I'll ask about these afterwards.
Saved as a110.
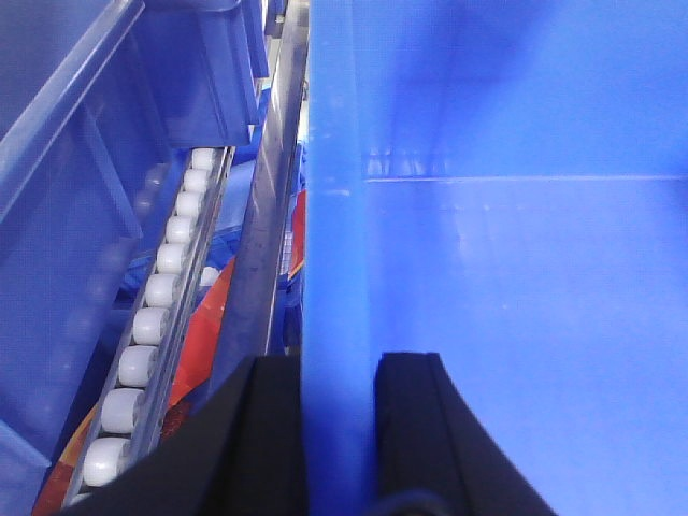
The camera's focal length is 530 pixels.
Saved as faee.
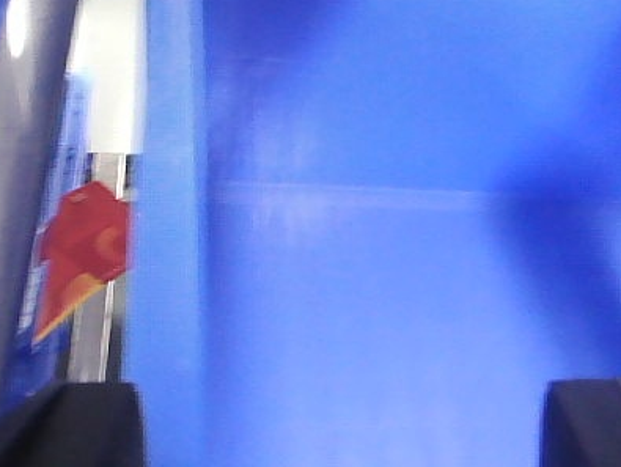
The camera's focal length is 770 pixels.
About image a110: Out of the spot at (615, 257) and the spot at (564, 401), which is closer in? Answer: the spot at (564, 401)
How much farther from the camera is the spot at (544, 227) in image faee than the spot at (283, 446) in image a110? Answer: 36.7 cm
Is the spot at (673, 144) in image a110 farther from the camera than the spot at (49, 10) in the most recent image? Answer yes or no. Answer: no
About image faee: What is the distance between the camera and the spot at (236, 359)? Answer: 36.3 cm
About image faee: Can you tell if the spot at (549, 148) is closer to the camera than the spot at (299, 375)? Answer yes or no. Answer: no
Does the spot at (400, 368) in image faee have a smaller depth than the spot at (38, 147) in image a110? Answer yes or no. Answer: no
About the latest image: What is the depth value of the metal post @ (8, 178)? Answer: 38.1 cm
